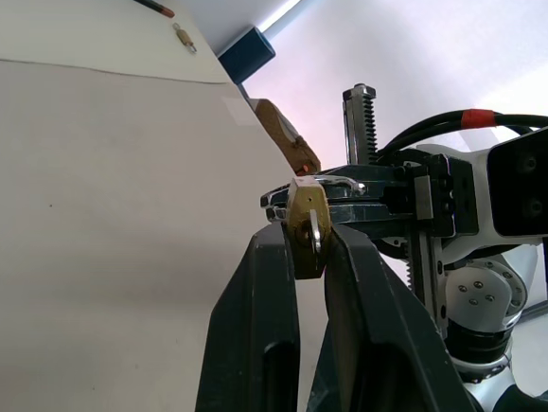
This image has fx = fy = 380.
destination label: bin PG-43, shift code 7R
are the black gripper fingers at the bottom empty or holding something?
holding something
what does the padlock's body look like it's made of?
it looks like brass or some other gold-coloured metal.
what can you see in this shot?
a brass padlock between black gripper fingers, another robot arm, a pale tabletop, a dark blue object, a brown wooden-looking piece and a couple of small items near the top.
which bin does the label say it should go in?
bin PG-43
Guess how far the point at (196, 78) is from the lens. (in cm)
57.8
